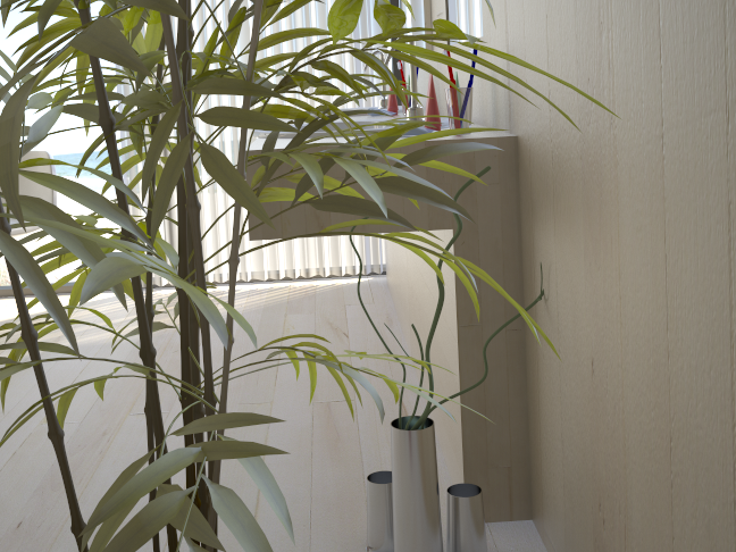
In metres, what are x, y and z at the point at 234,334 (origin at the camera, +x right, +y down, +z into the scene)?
(-0.49, 0.21, 3.69)

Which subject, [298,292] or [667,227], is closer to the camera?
[667,227]

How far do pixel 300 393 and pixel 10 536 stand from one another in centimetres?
102

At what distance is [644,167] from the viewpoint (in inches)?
46.7

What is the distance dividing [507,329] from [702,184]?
103cm

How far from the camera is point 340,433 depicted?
2633 mm

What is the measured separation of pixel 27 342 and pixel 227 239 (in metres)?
3.66

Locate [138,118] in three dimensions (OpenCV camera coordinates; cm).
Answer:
(-19, -13, 83)

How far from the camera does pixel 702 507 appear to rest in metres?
1.09

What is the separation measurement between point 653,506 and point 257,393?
6.08 ft

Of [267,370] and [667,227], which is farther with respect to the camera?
[267,370]

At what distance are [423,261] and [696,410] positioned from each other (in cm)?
158

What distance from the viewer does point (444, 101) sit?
305 cm

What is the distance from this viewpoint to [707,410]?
1055 millimetres

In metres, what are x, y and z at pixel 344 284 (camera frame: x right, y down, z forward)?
(-0.10, 0.04, 4.47)

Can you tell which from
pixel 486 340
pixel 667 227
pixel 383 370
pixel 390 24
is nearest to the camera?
pixel 390 24

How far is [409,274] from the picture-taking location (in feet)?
10.3

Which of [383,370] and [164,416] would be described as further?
[383,370]

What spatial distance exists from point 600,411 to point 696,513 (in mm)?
375

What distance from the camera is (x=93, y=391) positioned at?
3.09 m

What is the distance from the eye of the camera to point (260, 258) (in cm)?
447

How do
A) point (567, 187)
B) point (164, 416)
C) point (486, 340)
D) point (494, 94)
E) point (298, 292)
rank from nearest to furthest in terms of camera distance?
point (567, 187), point (486, 340), point (494, 94), point (164, 416), point (298, 292)

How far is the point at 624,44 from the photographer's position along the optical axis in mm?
1222
